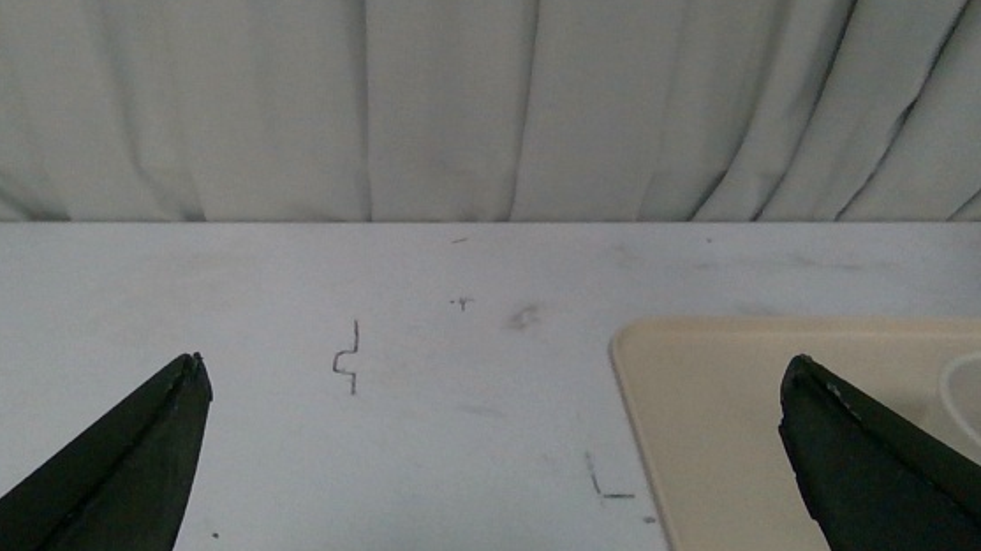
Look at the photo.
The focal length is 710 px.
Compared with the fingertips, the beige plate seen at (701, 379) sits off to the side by 176 mm to the right.
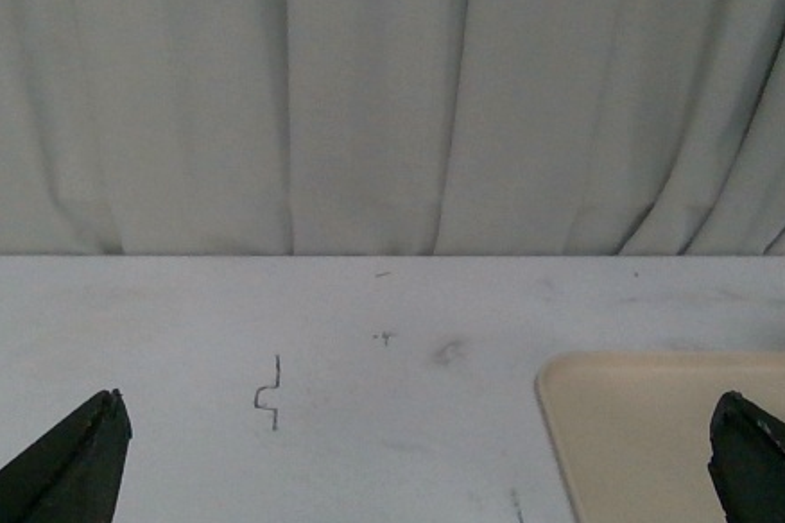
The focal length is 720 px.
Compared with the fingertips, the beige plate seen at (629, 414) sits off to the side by 176 mm to the right.
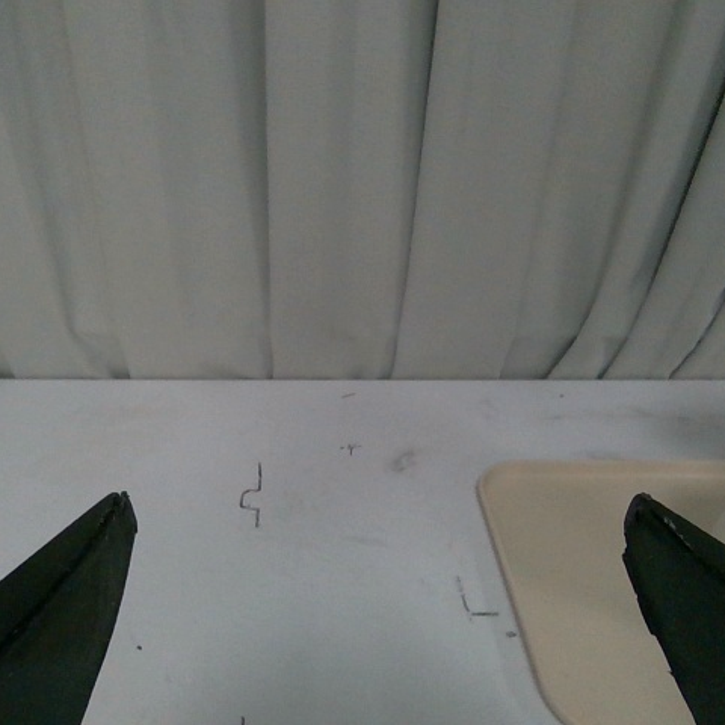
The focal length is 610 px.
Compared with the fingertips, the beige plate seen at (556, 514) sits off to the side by 175 mm to the right.
